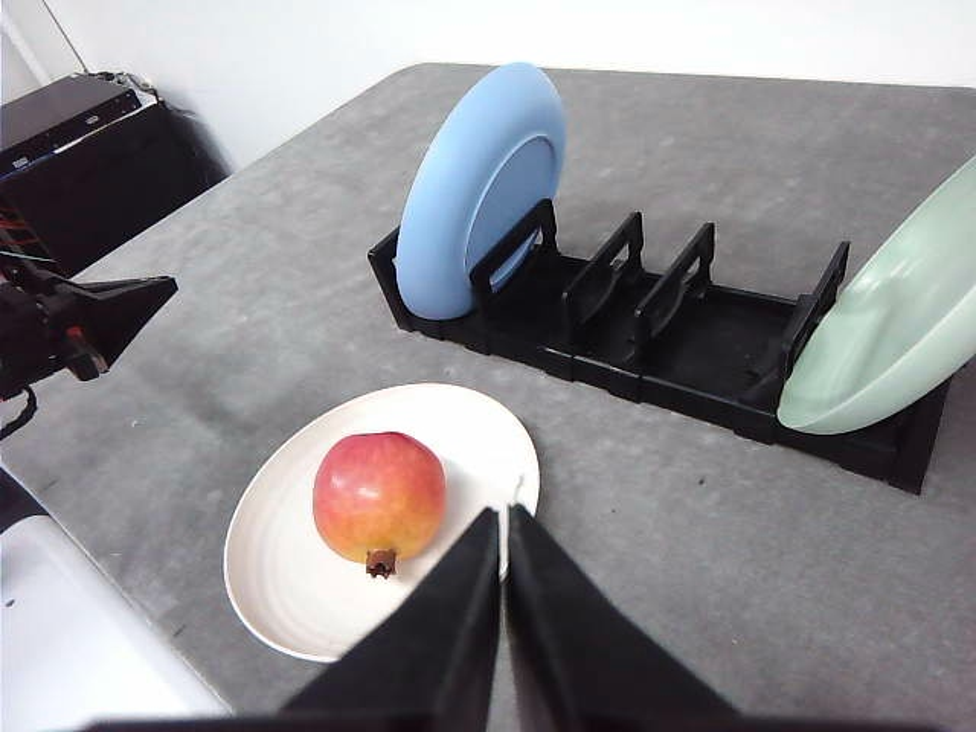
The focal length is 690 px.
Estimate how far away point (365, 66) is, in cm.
115.9
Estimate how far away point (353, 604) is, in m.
0.40
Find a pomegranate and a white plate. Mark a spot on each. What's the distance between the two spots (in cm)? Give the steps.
Pomegranate: pixel (378, 497), depth ≈ 37.7 cm
White plate: pixel (292, 586), depth ≈ 41.4 cm
Gap across the image ≈ 8.3 cm
Depth gap = 41.4 − 37.7 = 3.7 cm
Distance = √(gap across the image² + depth gap²) = √(8.3² + 3.7²) = 9.1 cm
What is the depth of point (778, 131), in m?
0.68
